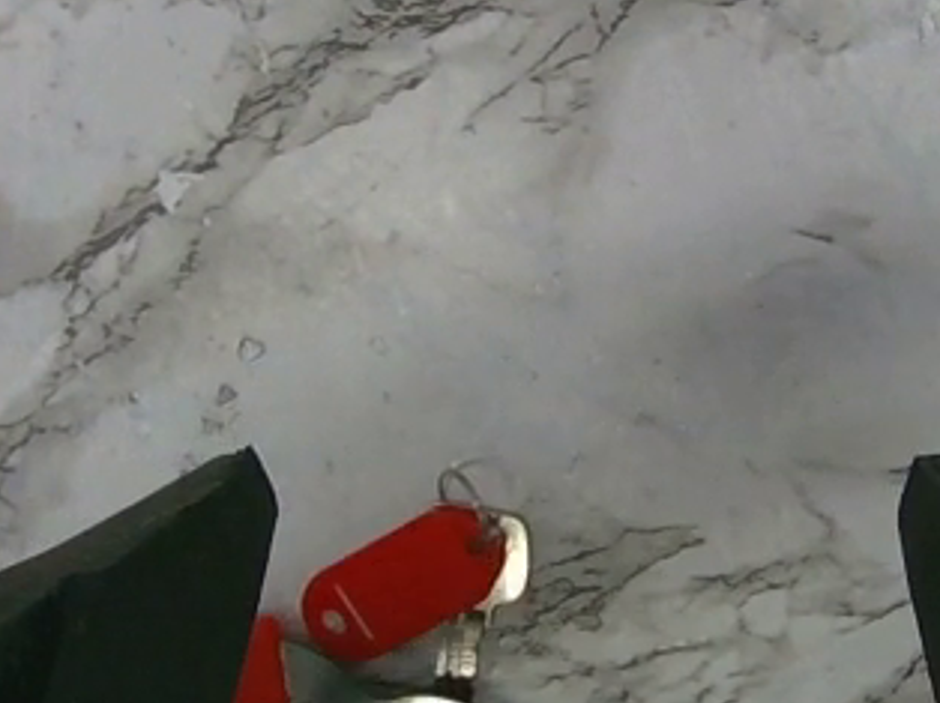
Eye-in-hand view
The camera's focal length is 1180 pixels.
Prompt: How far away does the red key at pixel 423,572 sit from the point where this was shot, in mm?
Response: 243 mm

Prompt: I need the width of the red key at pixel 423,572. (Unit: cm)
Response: 2.2 cm

